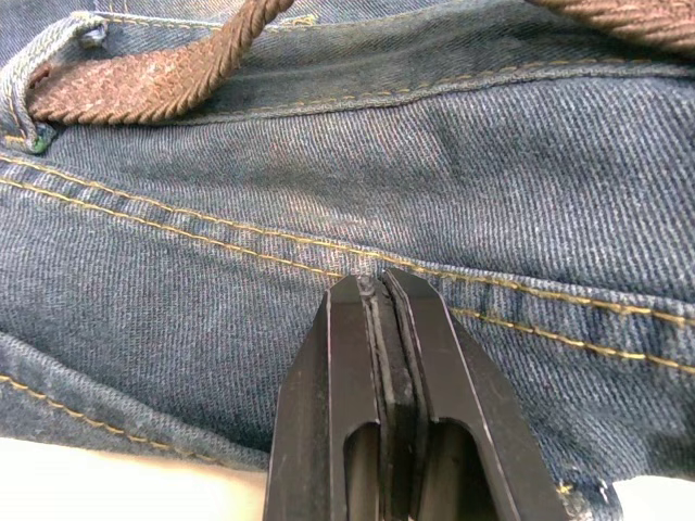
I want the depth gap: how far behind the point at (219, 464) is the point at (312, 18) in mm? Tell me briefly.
Around 50 mm deeper.
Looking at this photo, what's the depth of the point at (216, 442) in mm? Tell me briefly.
Depth: 91 mm.
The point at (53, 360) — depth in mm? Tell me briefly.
Its depth is about 98 mm.
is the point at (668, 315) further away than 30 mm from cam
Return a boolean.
true
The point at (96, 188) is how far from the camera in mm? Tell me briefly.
Roughly 114 mm.
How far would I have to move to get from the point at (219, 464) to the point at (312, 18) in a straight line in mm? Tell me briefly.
Close to 134 mm.
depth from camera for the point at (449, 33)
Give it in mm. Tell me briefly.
It's roughly 100 mm from the lens.
